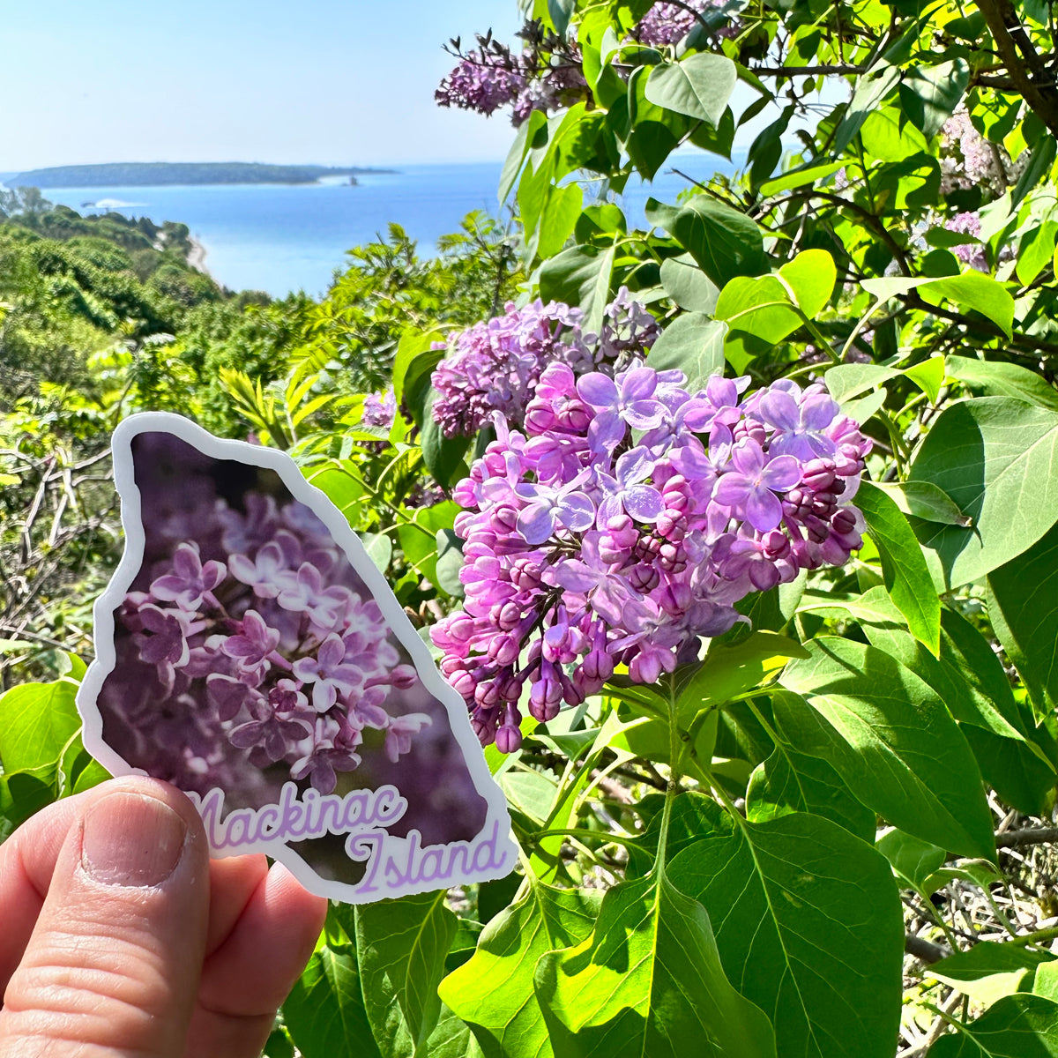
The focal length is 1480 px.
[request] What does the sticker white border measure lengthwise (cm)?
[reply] approx. 7.3 centimetres
